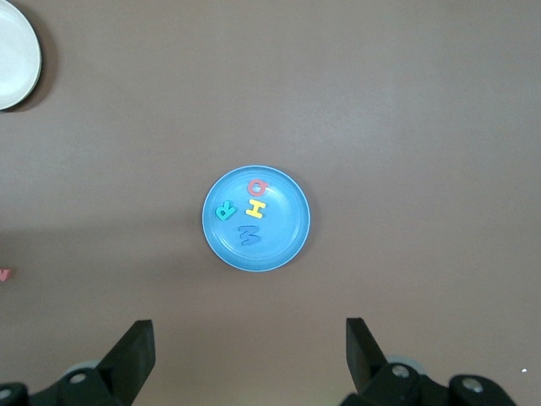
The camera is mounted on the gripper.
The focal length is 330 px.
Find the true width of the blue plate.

19.9cm

